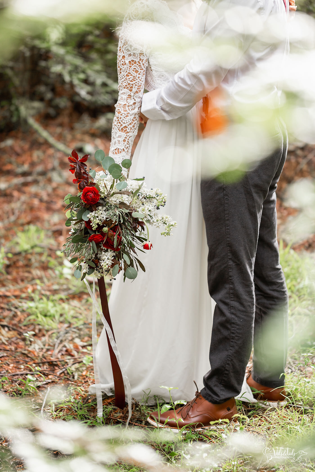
The vector from the point at (302, 117) to the bridal bouquet near (110, 218) has a length of 0.79 meters.
The photo places the bridal bouquet at a depth of 1.69 meters.
In camera coordinates, the brown leather shoe near (194, 414) has a depth of 1.84 meters.
Seen from the camera, the point at (48, 360) lies at a depth of 2.36 meters.
